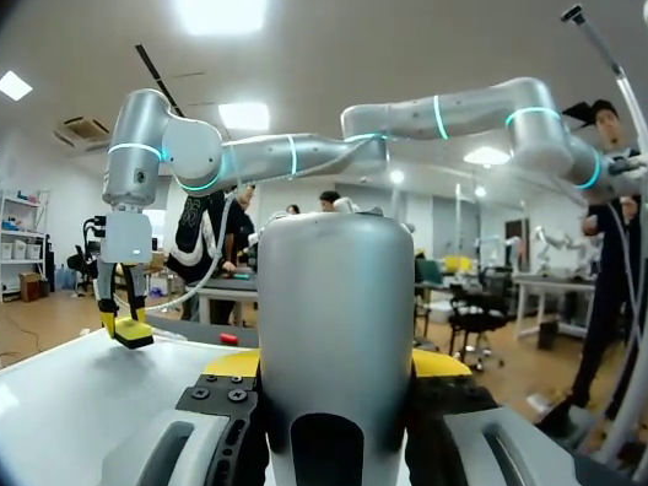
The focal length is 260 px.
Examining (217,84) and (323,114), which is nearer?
(217,84)

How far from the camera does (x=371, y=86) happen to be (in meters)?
2.277

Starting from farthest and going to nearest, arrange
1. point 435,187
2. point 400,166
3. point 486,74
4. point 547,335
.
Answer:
point 435,187, point 400,166, point 547,335, point 486,74

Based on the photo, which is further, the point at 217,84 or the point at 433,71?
the point at 217,84

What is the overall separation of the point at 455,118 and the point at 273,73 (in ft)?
7.566

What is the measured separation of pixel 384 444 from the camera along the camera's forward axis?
0.214ft

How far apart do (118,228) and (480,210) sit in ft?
17.645

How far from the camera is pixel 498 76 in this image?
1676 mm

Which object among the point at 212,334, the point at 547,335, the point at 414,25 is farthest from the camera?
the point at 547,335

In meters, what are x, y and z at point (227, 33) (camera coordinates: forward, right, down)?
(1.492, -0.820, -1.689)

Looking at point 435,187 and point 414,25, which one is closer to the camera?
point 414,25

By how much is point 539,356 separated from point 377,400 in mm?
2982

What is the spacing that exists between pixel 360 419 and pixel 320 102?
3.055 m

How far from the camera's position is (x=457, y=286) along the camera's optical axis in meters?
1.800

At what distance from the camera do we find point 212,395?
67mm

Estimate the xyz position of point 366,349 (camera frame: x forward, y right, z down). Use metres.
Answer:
(0.067, 0.011, 0.029)

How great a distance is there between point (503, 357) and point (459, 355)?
0.533 meters

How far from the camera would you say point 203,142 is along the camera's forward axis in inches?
14.35

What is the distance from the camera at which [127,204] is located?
30.4cm

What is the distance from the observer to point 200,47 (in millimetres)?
1587

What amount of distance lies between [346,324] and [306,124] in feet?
11.455

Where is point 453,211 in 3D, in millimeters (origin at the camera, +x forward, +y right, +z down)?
(4884, 2667, -650)

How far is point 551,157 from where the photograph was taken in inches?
12.57
